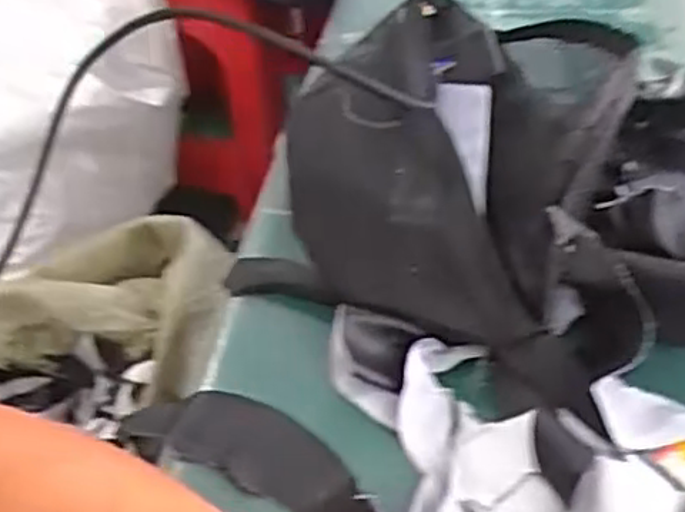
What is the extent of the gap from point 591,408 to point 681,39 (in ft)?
1.282

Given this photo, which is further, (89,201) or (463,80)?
(89,201)

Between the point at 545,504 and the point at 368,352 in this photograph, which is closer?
the point at 545,504

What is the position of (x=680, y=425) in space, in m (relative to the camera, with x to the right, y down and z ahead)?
(0.154, 0.078, 0.402)

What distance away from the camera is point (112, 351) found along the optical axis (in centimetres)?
90.9

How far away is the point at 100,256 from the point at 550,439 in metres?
0.670

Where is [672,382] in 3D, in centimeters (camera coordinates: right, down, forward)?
(16.3, 6.3, 43.5)

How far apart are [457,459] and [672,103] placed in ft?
0.797

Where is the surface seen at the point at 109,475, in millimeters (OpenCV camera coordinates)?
(-85, 80, 315)

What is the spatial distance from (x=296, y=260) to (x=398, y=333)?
0.085 m

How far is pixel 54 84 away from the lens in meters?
1.336

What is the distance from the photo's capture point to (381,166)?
48.2cm

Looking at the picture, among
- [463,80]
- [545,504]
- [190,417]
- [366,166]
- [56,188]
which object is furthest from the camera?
[56,188]

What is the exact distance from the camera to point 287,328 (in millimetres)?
490

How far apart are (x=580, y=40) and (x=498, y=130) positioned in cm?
9.4

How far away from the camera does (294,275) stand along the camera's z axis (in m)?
0.479

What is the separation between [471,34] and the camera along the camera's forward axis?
55.0cm

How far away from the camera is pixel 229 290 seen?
0.484 m

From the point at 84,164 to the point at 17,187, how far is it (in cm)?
12.0

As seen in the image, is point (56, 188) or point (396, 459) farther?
point (56, 188)

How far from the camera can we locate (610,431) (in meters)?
0.400

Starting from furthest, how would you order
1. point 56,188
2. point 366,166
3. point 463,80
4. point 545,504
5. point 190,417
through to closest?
1. point 56,188
2. point 463,80
3. point 366,166
4. point 190,417
5. point 545,504

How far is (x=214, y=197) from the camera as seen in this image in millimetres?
1477
